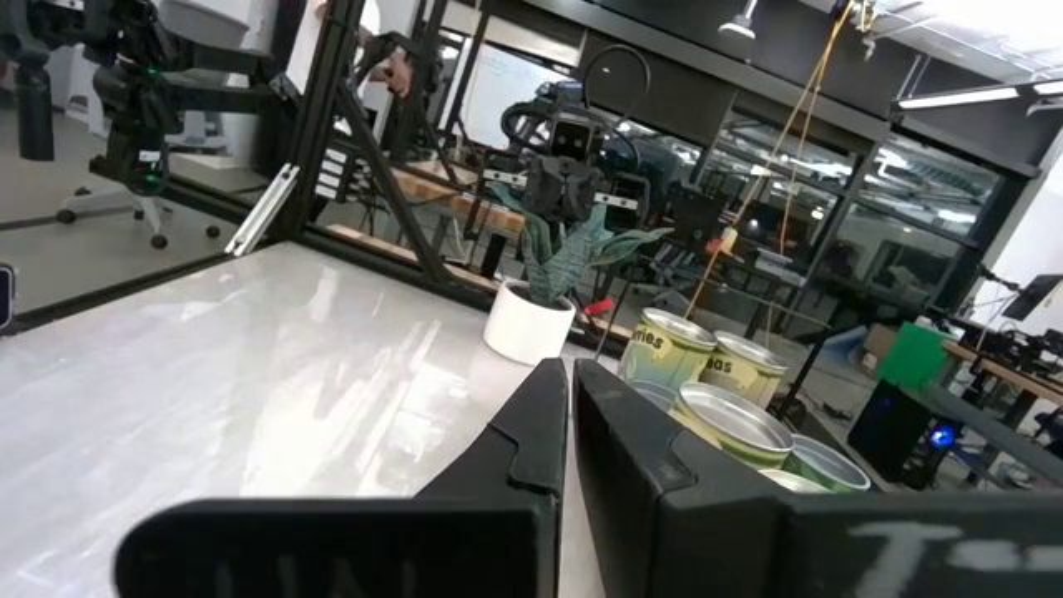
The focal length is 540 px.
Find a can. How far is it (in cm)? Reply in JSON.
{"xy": [743, 367], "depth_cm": 43.9}
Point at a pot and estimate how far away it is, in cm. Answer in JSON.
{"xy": [525, 333], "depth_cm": 63.8}
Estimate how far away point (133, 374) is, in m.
0.378
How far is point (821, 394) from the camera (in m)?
4.669
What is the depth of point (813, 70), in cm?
431.3
